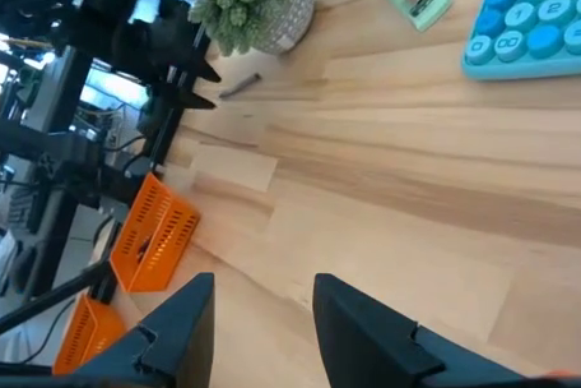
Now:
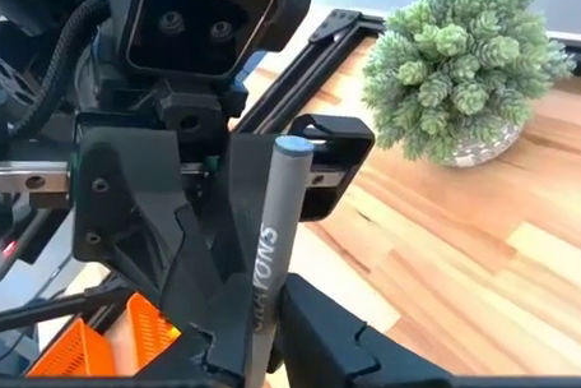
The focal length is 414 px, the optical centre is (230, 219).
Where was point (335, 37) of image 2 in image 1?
hidden
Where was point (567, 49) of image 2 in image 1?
out of view
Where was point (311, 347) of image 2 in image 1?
on the gripper
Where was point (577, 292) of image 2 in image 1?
[360, 81]
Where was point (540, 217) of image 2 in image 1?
[336, 52]
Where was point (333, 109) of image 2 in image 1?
[216, 62]
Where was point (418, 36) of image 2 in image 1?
out of view
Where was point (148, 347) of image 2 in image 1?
[131, 278]
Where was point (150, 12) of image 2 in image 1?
out of view
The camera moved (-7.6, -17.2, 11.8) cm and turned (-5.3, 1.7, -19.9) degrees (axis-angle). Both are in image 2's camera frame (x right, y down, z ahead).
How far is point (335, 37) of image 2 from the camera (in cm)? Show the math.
Same point in image 1: hidden, so can't triangulate
Depth ≈ 57.9 cm
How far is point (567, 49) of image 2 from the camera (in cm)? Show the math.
Same point in image 1: out of view, so can't triangulate
Depth ≈ 35.3 cm
